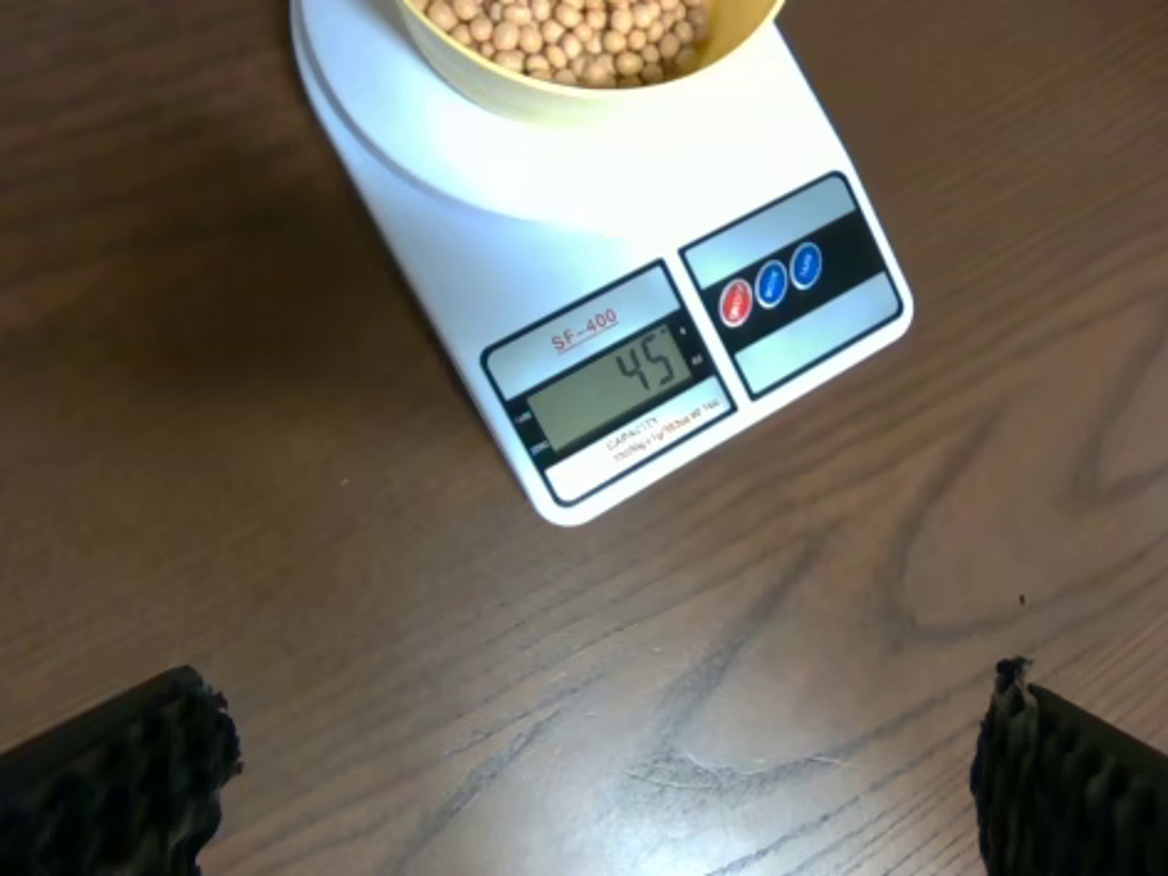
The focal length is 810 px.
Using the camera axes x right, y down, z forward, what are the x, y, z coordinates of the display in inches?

(0.3, -0.9, 10.0)

